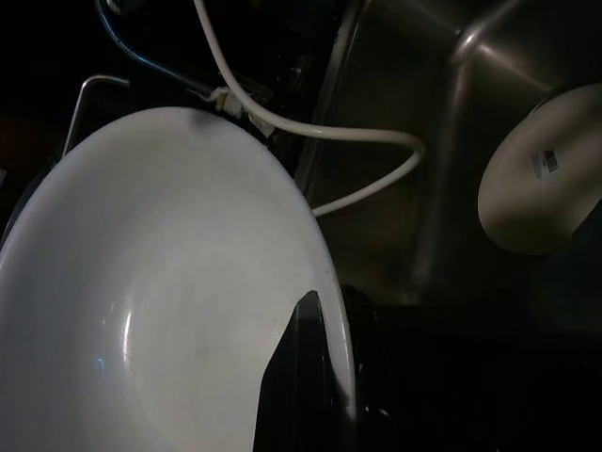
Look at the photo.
**Question:** How far off is the spot at [3, 262] from whoever took this picture? Reply in plain English.
**Answer:** Its depth is about 13.2 cm.

**Question:** Q: distance between the spot at [92, 201] and the spot at [475, 203]? Reply in plain English.
**Answer:** Estimated: 43.0 cm.

**Question:** Does the spot at [290, 414] lie farther from the camera than the spot at [150, 157]?
**Answer:** No

**Question:** Okay, the spot at [92, 201] versus the spot at [350, 293]: which one's closer to the camera? Reply in plain English.
**Answer:** It looks like the spot at [350, 293] is nearer.

**Question:** Determine the distance from the spot at [499, 158] to the spot at [350, 293]. Reply in plain English.
**Answer:** I get 39.8 cm.

**Question:** Guess how far the spot at [499, 158] is from the lens. Reply in plain English.
**Answer:** Somewhere near 41.4 cm.

**Question:** Checking: how far is the spot at [475, 203] from my camera right now? Reply in plain English.
**Answer:** I'd estimate 45.9 cm.

